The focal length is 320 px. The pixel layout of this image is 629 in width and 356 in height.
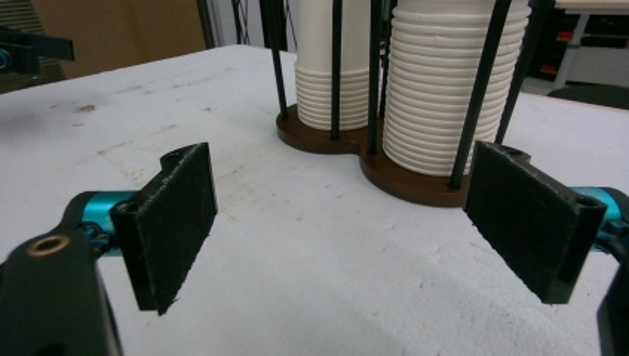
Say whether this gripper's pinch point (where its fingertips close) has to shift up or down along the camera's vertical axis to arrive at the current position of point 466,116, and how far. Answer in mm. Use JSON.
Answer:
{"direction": "up", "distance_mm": 40}

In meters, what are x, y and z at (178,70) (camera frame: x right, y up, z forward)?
(-0.222, 0.175, 0.525)

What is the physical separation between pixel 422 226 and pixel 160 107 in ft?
1.089

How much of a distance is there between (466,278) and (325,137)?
0.153 m

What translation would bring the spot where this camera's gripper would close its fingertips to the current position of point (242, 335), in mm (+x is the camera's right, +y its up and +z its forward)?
(-39, -61, 25)

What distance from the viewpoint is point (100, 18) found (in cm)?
158.0

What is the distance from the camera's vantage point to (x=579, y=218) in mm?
66

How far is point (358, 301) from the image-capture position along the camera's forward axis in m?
0.149

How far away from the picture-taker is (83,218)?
7.6cm

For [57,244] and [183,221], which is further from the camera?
[183,221]

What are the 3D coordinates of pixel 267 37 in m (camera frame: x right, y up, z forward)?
(-0.225, 0.676, 1.555)

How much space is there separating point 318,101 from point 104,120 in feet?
0.826

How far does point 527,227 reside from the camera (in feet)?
0.264

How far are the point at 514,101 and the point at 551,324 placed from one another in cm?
13.3

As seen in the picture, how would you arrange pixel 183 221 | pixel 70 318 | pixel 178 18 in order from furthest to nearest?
pixel 178 18, pixel 183 221, pixel 70 318

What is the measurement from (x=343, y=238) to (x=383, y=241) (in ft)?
0.073

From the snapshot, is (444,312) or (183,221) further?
(444,312)

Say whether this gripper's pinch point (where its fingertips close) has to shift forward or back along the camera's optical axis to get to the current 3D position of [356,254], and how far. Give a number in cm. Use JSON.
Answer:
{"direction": "forward", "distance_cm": 6.0}

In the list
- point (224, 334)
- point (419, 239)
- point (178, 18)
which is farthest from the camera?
point (178, 18)

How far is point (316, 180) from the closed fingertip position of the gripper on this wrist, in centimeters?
12.2

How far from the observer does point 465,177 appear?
0.206 metres

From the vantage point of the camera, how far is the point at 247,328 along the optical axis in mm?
140

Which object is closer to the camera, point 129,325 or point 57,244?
point 57,244

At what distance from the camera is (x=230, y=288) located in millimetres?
159

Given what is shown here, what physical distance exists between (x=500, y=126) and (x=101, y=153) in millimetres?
324

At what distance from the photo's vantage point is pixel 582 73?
1426 millimetres

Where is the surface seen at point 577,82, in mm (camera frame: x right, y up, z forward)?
(1191, 431, 1446)
